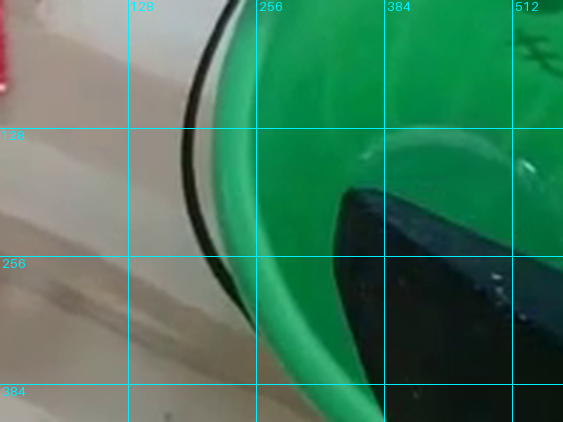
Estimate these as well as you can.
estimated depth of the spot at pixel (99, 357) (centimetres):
34.2
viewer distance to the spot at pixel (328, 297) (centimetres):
32.7
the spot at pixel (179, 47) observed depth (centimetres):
36.8
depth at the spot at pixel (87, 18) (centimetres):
36.7
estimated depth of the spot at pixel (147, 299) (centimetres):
34.7
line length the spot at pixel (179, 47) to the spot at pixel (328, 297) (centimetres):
11.3
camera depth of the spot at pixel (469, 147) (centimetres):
36.8
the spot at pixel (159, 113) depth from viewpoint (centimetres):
36.2
